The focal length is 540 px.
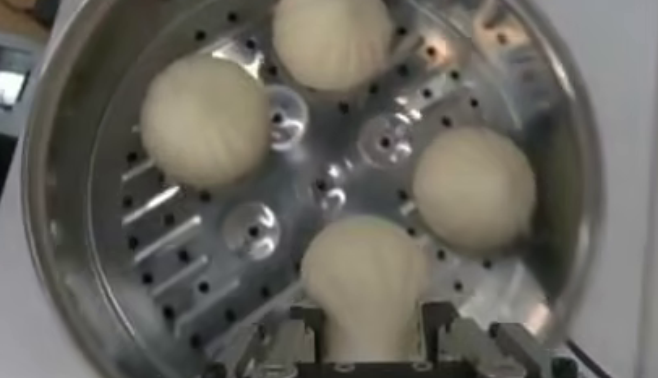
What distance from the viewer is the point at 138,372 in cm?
26.7

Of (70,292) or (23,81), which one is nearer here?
(70,292)

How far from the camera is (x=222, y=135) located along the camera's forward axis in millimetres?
302

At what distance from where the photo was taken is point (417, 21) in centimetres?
34.1

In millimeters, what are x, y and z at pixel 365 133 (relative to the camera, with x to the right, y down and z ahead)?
(23, -35, 340)

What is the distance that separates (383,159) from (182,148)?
12.3 cm

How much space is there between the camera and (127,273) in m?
0.315

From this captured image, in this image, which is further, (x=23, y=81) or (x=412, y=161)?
(x=23, y=81)

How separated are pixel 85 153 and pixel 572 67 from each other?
11.22 inches

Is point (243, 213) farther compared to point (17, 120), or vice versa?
point (17, 120)

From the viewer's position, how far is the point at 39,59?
102.3 cm

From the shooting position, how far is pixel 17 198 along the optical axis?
1.542 feet

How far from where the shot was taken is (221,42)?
0.340 metres

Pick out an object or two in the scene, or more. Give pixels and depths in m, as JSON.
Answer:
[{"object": "steamer", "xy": [52, 158], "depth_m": 0.274}]

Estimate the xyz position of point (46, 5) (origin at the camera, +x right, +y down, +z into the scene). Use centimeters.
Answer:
(-65.4, -42.4, 124.9)

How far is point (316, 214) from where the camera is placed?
332 mm

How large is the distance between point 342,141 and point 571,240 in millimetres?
147

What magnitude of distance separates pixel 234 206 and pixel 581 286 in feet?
0.668
